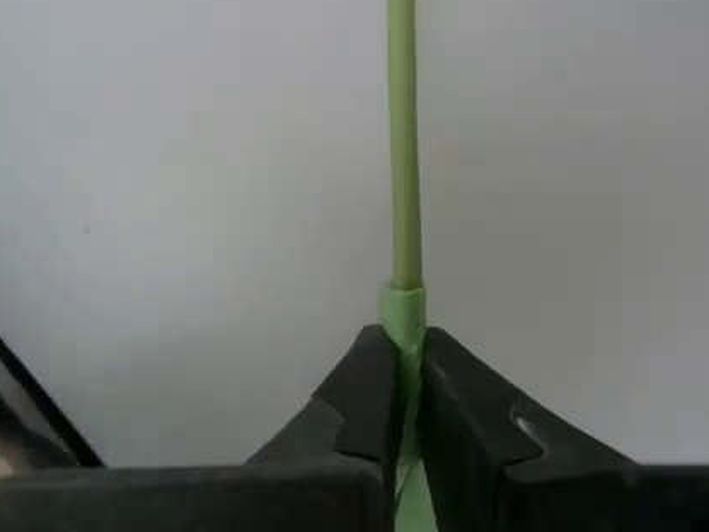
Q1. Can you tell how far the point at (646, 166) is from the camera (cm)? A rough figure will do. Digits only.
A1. 11

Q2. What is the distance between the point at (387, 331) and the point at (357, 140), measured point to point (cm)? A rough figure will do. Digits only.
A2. 4

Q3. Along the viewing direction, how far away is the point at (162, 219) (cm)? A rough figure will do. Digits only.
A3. 13

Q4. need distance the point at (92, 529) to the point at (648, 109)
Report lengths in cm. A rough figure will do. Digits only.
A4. 12

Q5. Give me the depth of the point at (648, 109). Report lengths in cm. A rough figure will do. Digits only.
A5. 11

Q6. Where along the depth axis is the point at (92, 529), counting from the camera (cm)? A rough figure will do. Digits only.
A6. 4

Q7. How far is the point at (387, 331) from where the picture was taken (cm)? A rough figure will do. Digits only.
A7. 10

